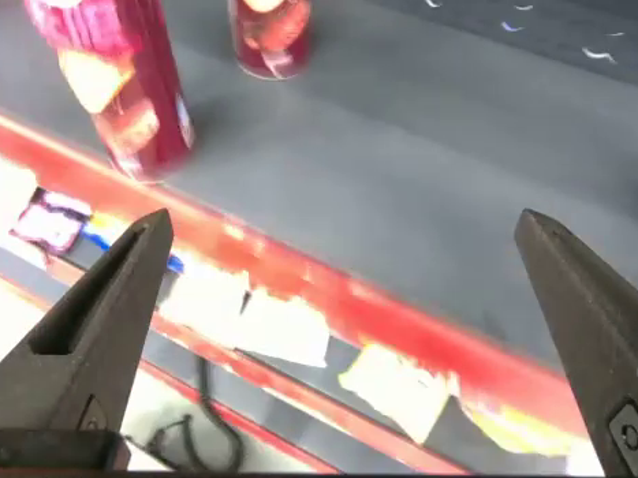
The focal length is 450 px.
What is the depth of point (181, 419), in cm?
107.4
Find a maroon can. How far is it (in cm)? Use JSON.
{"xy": [268, 15], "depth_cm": 32.9}
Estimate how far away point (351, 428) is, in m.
0.66
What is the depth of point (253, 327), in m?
0.69
